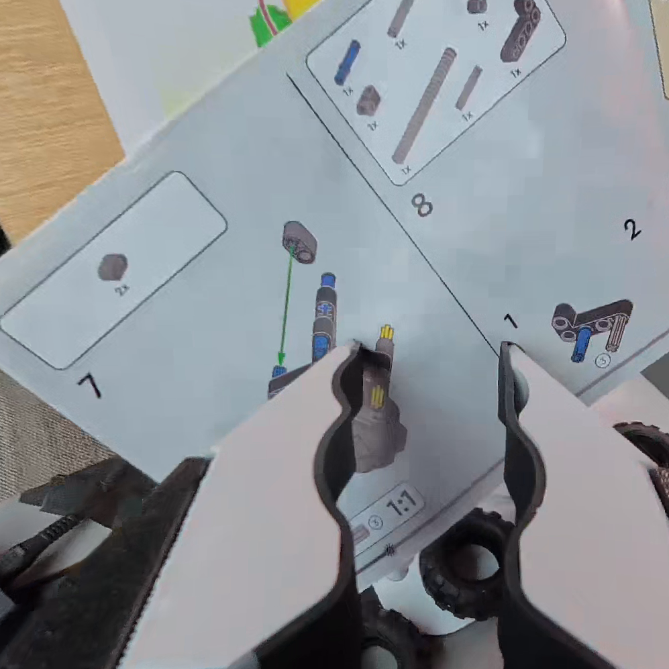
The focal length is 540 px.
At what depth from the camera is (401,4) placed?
5.25 inches

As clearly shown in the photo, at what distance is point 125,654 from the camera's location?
65 mm

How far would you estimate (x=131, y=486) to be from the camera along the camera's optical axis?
13.47 inches

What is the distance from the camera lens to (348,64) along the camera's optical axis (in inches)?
5.30

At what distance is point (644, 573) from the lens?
2.52 inches

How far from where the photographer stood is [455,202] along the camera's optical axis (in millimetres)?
139

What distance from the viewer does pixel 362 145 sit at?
137 mm

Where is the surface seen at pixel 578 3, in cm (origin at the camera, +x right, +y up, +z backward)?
(6.1, 7.9, -13.3)

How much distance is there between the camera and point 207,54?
13.5 centimetres

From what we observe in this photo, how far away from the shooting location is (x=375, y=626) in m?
0.233
